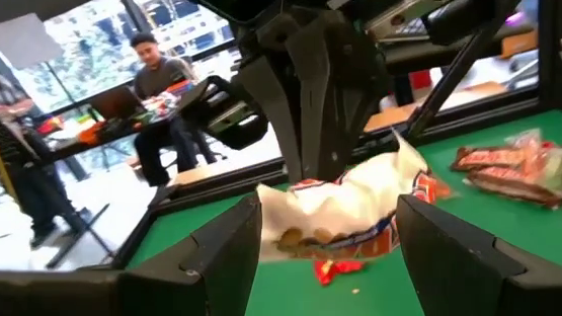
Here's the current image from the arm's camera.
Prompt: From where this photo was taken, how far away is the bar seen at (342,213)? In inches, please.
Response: approx. 5 in

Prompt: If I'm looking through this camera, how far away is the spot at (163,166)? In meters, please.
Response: approx. 2.66 m

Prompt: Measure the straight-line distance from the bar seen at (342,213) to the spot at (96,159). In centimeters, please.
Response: approx. 393 cm

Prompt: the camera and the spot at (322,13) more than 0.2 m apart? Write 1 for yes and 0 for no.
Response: 0

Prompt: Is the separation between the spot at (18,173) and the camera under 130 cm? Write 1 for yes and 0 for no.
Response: 0

